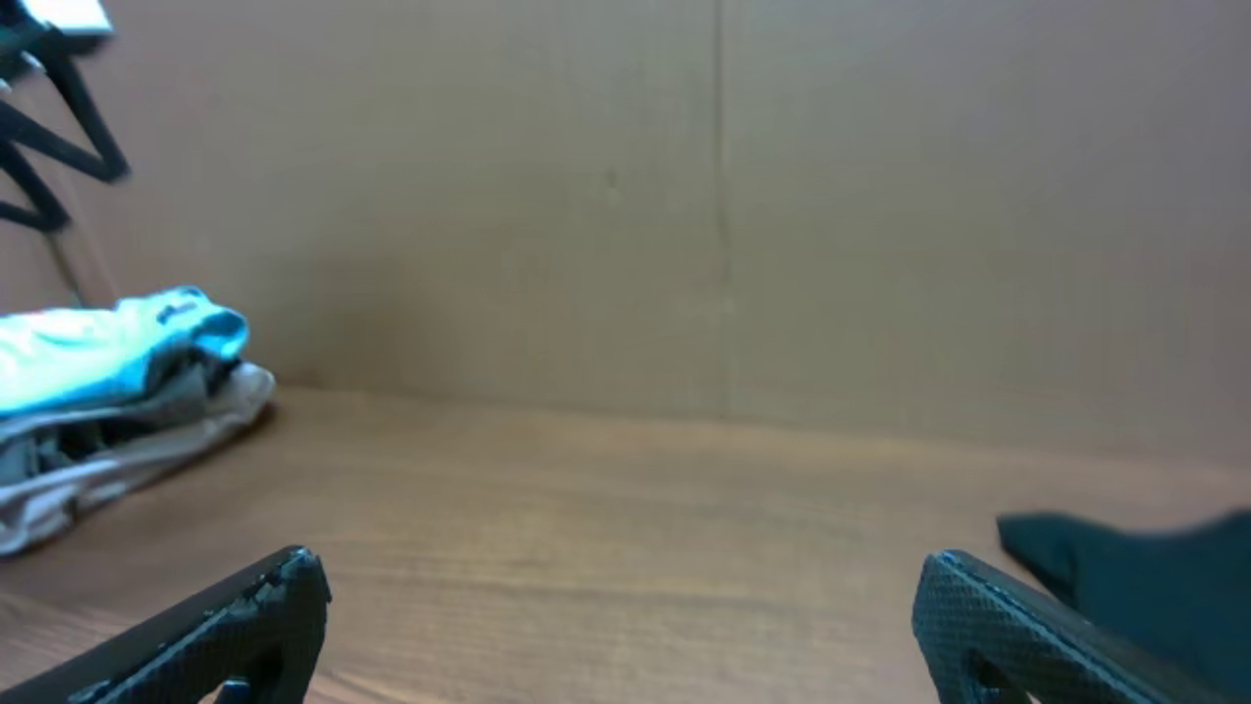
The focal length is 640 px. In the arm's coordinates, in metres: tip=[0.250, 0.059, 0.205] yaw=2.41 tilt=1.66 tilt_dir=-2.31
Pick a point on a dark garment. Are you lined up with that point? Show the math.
Dark garment: pixel (1158, 587)
Going straight down, the gripper lands: below the image
Offset right in the image ≈ 0.291 m
Offset up in the image ≈ 0.210 m
Image right, in the arm's axes = (cos(yaw), sin(yaw)) = (cos(2.41), sin(2.41)) = (-0.744, 0.668)
Image up, in the arm's axes = (-sin(yaw), cos(yaw)) = (-0.668, -0.744)
Move = offset right · image right + offset up · image up = 0.291 · (-0.744, 0.668) + 0.210 · (-0.668, -0.744) = (-0.357, 0.038) m
New position = tip + move = (0.250, 0.059) + (-0.357, 0.038) = (-0.107, 0.097) m
Length of the move = √((-0.357)² + 0.038²) = 0.359 m
Lined up (within 0.02 m)? 0.359 ≥ 0.02, so no
